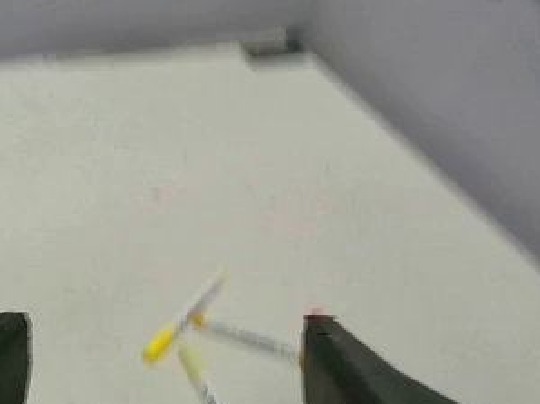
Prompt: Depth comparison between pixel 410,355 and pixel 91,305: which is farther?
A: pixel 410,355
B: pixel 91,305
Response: A

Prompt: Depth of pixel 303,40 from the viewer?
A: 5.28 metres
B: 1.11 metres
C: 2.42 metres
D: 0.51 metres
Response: B

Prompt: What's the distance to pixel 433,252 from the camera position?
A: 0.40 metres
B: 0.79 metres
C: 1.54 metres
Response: B

